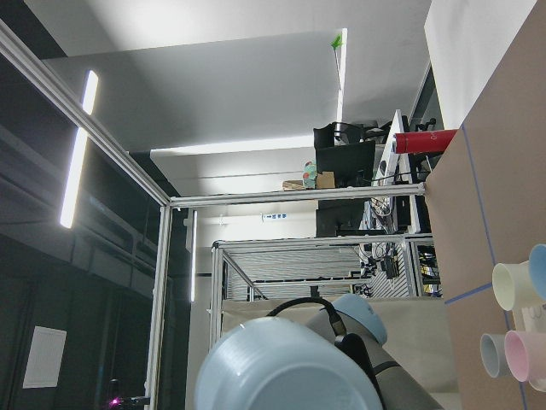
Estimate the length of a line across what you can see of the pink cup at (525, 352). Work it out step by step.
Physical span ≈ 7.3 cm
Edge pixels: (525, 331), (525, 380)
Apparent span = 380 - 331 = 49 px
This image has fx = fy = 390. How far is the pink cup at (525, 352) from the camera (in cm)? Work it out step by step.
Distance from the camera = focal length · physical span / apparent span = 390 · 7.3 / 49 = 58.1 cm
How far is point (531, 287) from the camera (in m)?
0.597
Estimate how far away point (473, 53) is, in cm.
114.1
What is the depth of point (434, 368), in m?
1.665
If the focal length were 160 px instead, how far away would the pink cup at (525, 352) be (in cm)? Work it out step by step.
Distance from the camera = focal length · physical span / apparent span = 160 · 7.3 / 49 = 23.8 cm
